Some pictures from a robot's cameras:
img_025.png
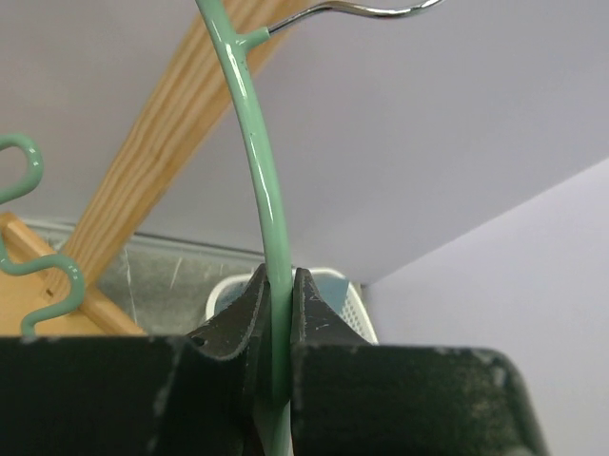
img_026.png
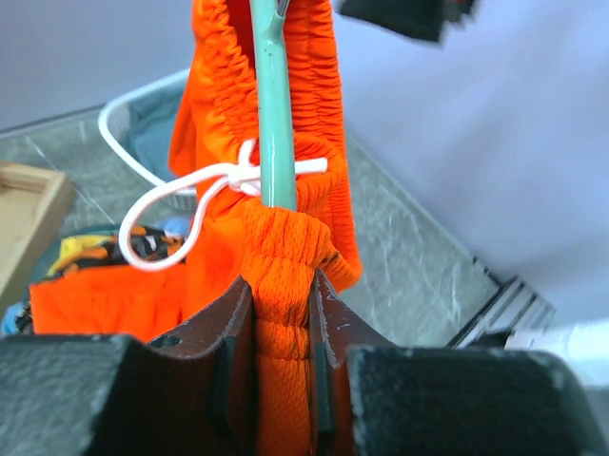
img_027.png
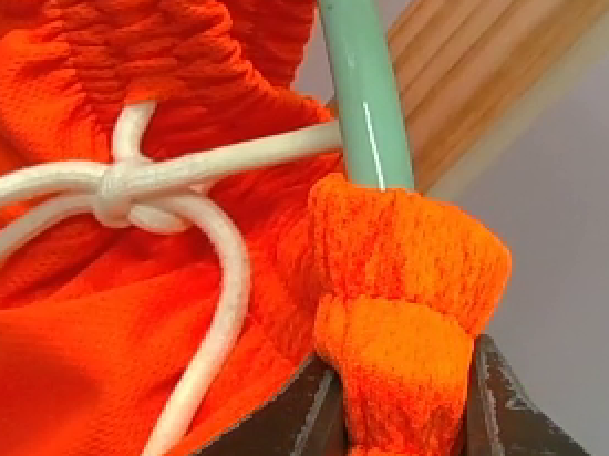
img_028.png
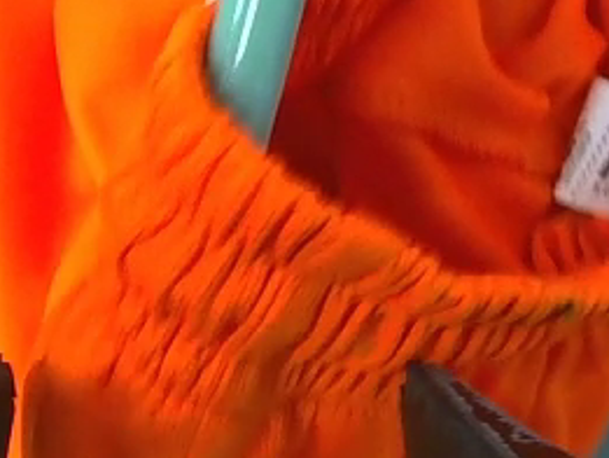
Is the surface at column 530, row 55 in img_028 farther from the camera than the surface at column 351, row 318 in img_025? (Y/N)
N
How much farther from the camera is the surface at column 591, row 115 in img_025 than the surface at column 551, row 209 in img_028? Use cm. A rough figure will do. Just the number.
31
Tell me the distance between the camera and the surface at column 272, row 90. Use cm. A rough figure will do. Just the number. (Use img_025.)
42
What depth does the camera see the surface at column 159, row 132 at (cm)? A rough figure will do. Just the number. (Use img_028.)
13
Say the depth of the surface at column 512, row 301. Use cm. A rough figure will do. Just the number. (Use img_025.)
72
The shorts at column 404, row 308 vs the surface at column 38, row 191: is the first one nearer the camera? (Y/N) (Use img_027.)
Y
